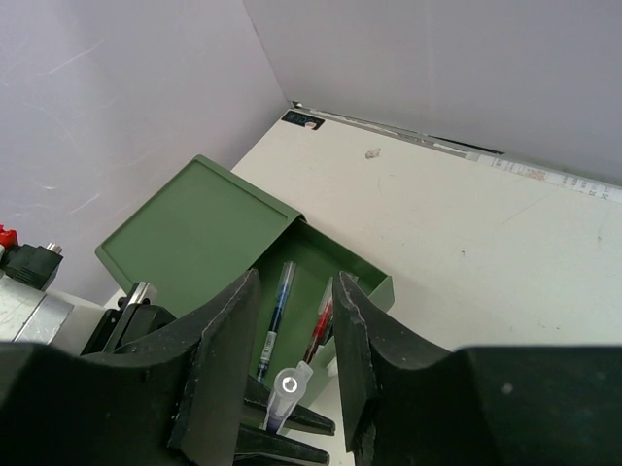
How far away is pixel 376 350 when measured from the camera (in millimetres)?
74

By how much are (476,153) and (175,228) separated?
51.4 centimetres

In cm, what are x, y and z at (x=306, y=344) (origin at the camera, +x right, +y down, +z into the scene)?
(-0.5, 11.0, 39.6)

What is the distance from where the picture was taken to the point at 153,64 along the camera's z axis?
655 mm

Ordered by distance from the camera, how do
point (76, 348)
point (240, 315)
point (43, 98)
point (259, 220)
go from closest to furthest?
point (240, 315) → point (76, 348) → point (259, 220) → point (43, 98)

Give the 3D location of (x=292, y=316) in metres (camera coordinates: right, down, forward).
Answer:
(-0.021, 0.084, 0.416)

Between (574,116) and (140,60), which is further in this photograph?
(140,60)

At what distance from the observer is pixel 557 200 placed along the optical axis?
1.824ft

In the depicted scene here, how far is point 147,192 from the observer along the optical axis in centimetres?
74.5

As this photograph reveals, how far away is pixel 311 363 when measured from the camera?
0.33 m

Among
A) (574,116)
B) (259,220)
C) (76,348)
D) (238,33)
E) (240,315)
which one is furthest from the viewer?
(238,33)

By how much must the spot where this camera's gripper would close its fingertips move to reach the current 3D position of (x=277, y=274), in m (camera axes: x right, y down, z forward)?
(-0.033, 0.025, 0.296)

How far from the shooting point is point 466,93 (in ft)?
1.98

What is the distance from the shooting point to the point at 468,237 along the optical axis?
567 millimetres

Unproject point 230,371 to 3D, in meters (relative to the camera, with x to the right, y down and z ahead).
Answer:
(-0.021, 0.034, 0.097)

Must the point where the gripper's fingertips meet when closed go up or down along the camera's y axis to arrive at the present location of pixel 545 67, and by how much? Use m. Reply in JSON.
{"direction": "up", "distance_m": 0.242}

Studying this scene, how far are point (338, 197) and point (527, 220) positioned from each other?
0.992 feet

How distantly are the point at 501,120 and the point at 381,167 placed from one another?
208 millimetres

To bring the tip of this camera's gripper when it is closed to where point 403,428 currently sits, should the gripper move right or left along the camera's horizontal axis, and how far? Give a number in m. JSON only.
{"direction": "right", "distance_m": 0.019}

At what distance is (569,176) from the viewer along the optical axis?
58.3 cm

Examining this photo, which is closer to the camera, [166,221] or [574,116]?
[166,221]

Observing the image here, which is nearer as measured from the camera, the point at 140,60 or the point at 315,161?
the point at 140,60

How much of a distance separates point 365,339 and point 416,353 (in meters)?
0.01

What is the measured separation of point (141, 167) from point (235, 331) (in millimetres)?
701

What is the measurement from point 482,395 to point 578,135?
64.8 centimetres

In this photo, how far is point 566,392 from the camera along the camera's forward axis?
3.2 centimetres

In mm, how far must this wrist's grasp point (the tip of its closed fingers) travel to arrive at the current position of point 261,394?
82
